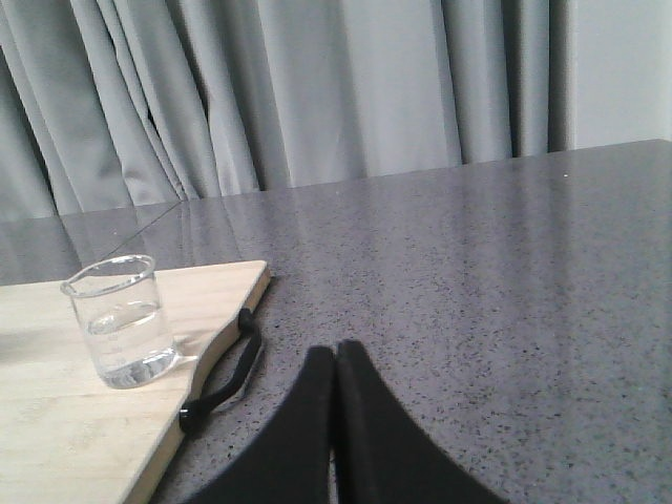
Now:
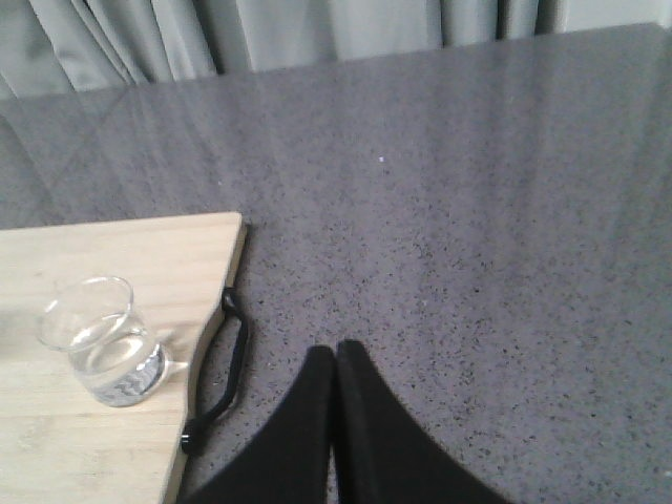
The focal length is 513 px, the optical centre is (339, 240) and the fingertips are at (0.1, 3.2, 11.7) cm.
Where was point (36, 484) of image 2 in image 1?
[25, 445]
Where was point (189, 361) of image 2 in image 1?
[199, 356]
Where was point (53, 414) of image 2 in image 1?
[56, 396]
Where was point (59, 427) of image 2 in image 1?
[60, 405]
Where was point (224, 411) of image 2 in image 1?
[227, 399]
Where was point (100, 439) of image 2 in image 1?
[99, 411]
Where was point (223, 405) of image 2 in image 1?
[226, 392]
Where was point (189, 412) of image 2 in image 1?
[192, 392]
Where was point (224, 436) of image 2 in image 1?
[224, 423]
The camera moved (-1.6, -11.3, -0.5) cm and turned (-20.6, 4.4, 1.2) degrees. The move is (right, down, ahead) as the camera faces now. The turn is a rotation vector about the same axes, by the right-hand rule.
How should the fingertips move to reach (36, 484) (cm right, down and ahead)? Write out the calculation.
Match in image 1: (25, 445)
Lens distortion: small
With the camera's turn undone = (25, 445) rotated by (20.6, -4.4, -1.2) degrees = (-3, 262)
Disparity in y = 262 - 484 = -222 px
Pixels from centre = 262 - 240 = 22 px
Depth = (focal length * move down - pixels from centre * move ahead) / disparity = (513 * (-11.3) - 22 * (-0.5)) / (-222) = (-5796.9 - (-11)) / (-222) = -5785.9 / (-222) = 26.1 cm
Right of the camera ~ -15.3 cm
Down from the camera ~ 12.3 cm
Offset = (right, down, depth) - fingertips = (-15.3, 12.3, 26.1) - (0.1, 3.2, 11.7) = (-15.4, 9.1, 14.4) cm
Between the fingers? no
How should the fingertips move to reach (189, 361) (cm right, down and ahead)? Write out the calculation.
Match in image 1: (199, 356)
Lens distortion: small
With the camera's turn undone = (199, 356) rotated by (20.6, -4.4, -1.2) degrees = (159, 173)
Disparity in y = 173 - 361 = -188 px
Pixels from centre = 173 - 240 = -67 px
Depth = (focal length * move down - pixels from centre * move ahead) / disparity = (513 * (-11.3) - (-67) * (-0.5)) / (-188) = (-5796.9 - 33.5) / (-188) = -5830.4 / (-188) = 31.0 cm
Right of the camera = (x - centre x) * depth / focal length = (189 - 339) * 31.0 / 513 = -9.1 cm
Down from the camera = (y - centre y) * depth / focal length = (361 - 240) * 31.0 / 513 = 7.3 cm
Offset = (right, down, depth) - fingertips = (-9.1, 7.3, 31.0) - (0.1, 3.2, 11.7) = (-9.2, 4.1, 19.3) cm
Between the fingers? no
